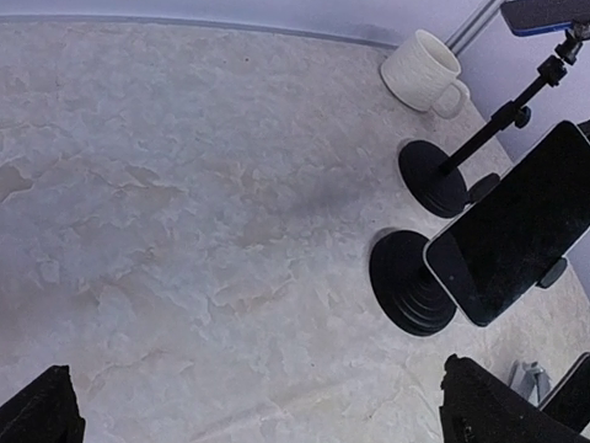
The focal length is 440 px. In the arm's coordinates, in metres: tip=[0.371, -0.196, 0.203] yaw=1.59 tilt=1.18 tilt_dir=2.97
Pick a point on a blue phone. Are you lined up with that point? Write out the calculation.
Blue phone: at (569, 7)
Where the gripper would land if lowered straight down: (127, 436)
Gap right in the image ≈ 0.306 m
Gap up in the image ≈ 0.314 m
Image right, in the arm's axes = (cos(yaw), sin(yaw)) = (cos(1.59), sin(1.59)) = (-0.019, 1.000)
Image up, in the arm's axes = (-sin(yaw), cos(yaw)) = (-1.000, -0.019)
Move = gap right * image right + gap up * image up = 0.306 * (-0.019, 1.000) + 0.314 * (-1.000, -0.019) = (-0.320, 0.300) m
Target = tip + move = (0.371, -0.196) + (-0.320, 0.300) = (0.051, 0.104) m
Length of the move = sqrt((-0.320)^2 + 0.300^2) = 0.439 m
Lined up (within 0.02 m)? 0.439 >= 0.02, so no
